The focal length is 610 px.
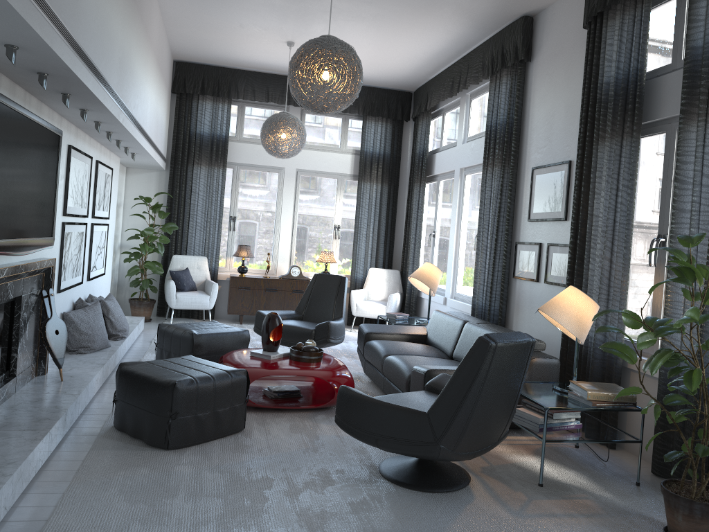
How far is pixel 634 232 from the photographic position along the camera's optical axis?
404 cm

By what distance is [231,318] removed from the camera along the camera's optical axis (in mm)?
8204

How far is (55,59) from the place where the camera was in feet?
8.88

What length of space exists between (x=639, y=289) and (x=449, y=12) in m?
3.03

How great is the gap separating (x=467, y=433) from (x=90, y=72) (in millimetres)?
2649

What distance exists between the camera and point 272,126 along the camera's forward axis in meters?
6.58

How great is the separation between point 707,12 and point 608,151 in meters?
1.00

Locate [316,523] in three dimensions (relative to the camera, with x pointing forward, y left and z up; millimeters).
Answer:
(2557, 157, -1174)

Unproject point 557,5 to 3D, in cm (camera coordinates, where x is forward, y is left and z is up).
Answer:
(512, -169, 196)

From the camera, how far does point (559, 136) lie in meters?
4.92

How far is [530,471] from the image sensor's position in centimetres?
337

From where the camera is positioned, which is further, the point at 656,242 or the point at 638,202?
the point at 638,202

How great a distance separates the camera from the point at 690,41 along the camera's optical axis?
3435 mm

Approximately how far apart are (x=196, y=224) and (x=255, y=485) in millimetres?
5464

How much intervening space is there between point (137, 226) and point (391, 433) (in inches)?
234

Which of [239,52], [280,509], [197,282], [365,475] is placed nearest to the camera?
[280,509]

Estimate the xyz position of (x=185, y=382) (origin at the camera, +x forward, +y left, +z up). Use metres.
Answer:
(3.31, 0.91, -0.76)

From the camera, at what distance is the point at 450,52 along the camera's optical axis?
671cm

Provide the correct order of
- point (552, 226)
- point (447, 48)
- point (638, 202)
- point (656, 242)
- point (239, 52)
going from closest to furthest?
point (656, 242) < point (638, 202) < point (552, 226) < point (447, 48) < point (239, 52)

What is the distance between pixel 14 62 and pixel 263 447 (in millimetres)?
2270

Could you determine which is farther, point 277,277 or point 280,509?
point 277,277

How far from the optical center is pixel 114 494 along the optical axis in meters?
2.69

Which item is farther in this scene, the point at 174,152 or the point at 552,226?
the point at 174,152
